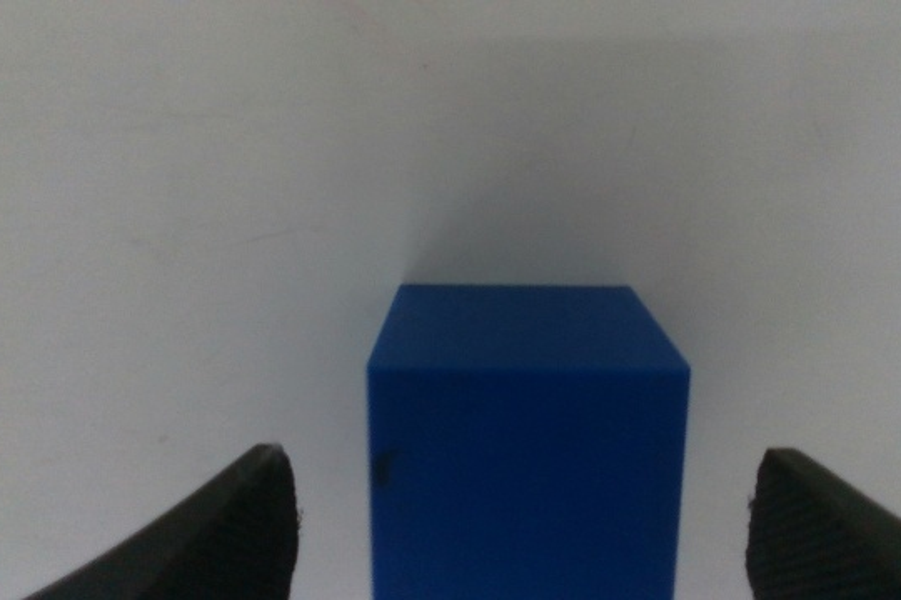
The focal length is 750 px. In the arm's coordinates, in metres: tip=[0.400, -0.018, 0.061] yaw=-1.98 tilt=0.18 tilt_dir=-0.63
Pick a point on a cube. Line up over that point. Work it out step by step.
Cube: at (524, 437)
Where the gripper would land: (519, 506)
Gap right in the picture: about 0.001 m
Gap up in the picture: about 0.011 m
Picture right, in the arm's axes = (cos(yaw), sin(yaw)) = (cos(-1.98), sin(-1.98)) = (-0.398, -0.917)
Picture up, in the arm's axes = (-sin(yaw), cos(yaw)) = (0.917, -0.398)
Move = gap right * picture right + gap up * picture up = 0.001 * (-0.398, -0.917) + 0.011 * (0.917, -0.398) = (0.010, -0.005) m
New position = tip + move = (0.400, -0.018) + (0.010, -0.005) = (0.410, -0.023) m
Length of the move = sqrt(0.010^2 + (-0.005)^2) = 0.011 m
Lined up before the move (within 0.02 m)? 0.011 < 0.02, so yes
